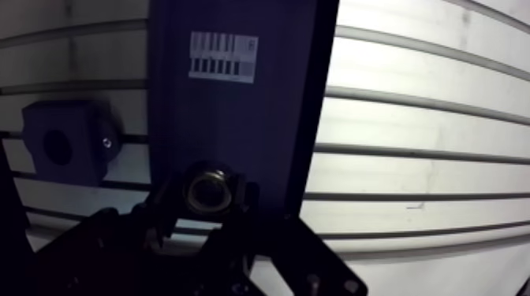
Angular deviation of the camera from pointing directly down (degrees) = 25
